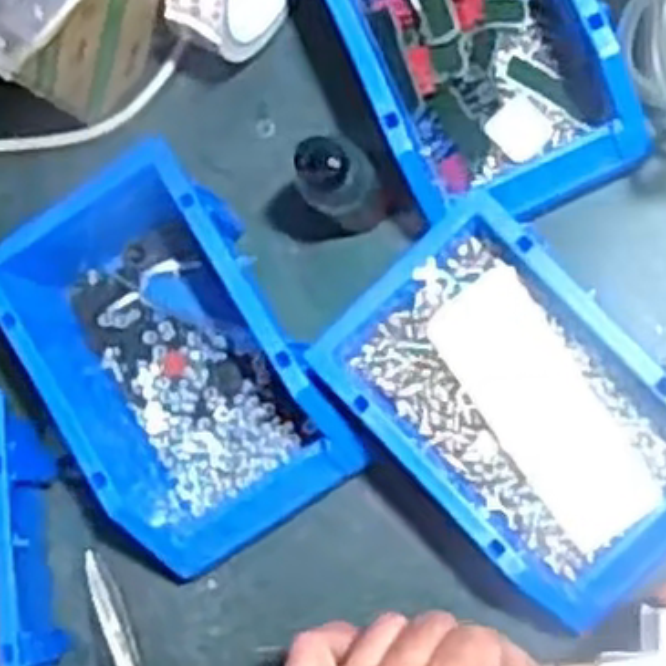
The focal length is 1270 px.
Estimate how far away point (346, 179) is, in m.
0.604
